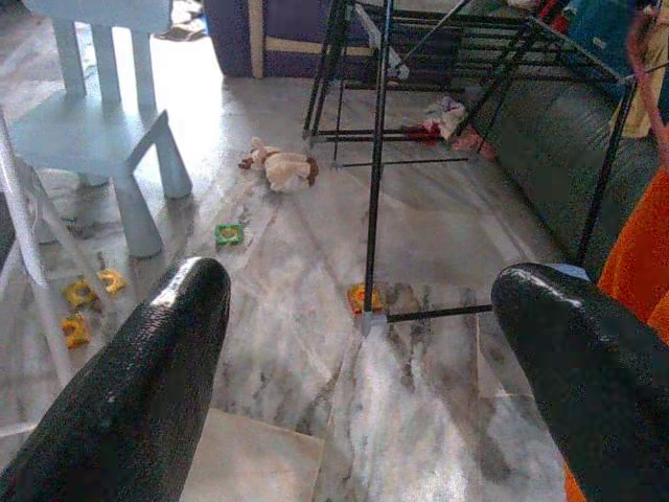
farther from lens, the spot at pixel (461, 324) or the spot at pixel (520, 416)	The spot at pixel (461, 324)
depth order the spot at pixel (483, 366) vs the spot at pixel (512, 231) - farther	The spot at pixel (512, 231)
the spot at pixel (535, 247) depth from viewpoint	125.6 cm
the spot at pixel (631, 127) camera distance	96.0 cm
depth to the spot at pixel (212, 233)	113.3 cm
